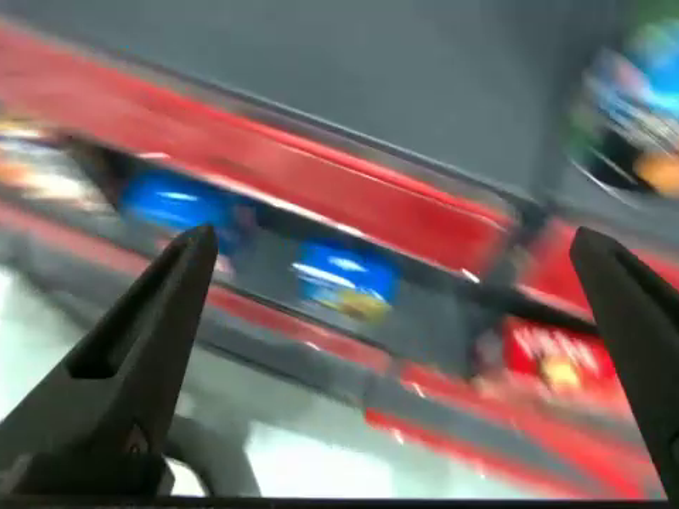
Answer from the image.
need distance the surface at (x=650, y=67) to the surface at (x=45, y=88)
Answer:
25.2 cm.
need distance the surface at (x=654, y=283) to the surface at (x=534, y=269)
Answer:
10.9 cm.
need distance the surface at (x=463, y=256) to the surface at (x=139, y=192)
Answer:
40.4 cm.
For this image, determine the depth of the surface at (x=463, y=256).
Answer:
20.7 cm.
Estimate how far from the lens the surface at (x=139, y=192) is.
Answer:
50.2 cm.
